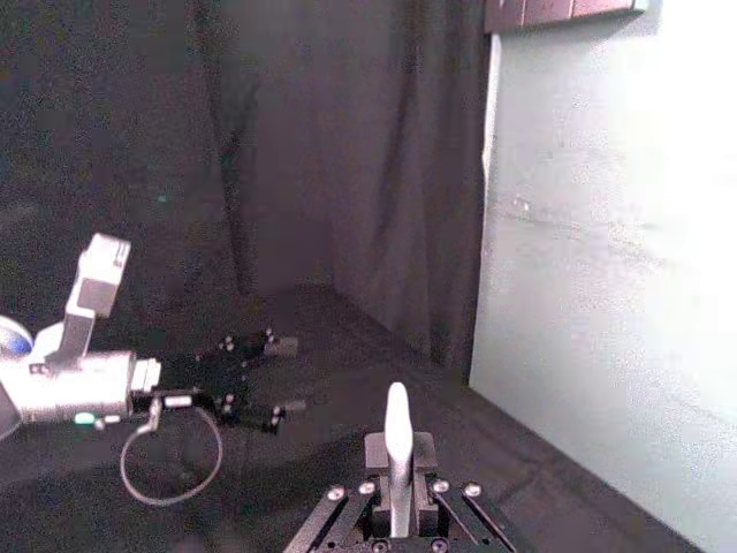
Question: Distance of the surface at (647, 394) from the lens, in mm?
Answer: Estimated at 698mm.

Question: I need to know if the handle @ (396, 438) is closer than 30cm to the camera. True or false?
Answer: True

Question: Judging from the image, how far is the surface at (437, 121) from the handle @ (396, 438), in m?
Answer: Approximately 0.78m.

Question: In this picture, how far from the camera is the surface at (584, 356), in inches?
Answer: It's roughly 31in from the lens.

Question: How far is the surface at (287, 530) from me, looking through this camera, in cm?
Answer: The depth is 40cm.

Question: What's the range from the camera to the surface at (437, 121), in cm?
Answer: Somewhere near 83cm.

